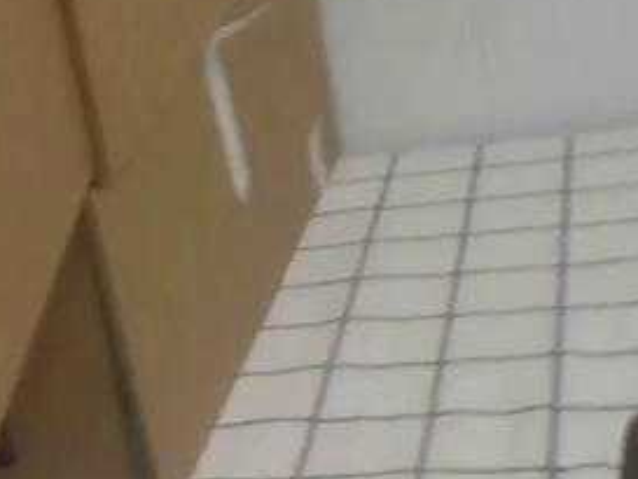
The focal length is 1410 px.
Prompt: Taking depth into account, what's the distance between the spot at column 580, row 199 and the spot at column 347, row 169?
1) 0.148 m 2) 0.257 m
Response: 1) 0.148 m

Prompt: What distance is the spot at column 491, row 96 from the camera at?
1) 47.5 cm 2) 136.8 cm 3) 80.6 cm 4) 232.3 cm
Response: 3) 80.6 cm

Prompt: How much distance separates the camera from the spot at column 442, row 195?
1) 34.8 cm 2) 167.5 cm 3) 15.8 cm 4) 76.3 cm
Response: 4) 76.3 cm

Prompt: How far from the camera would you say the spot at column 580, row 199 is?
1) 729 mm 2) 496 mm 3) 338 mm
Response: 1) 729 mm

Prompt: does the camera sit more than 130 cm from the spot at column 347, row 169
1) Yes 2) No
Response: 2) No

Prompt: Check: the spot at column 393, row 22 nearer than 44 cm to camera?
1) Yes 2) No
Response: 2) No

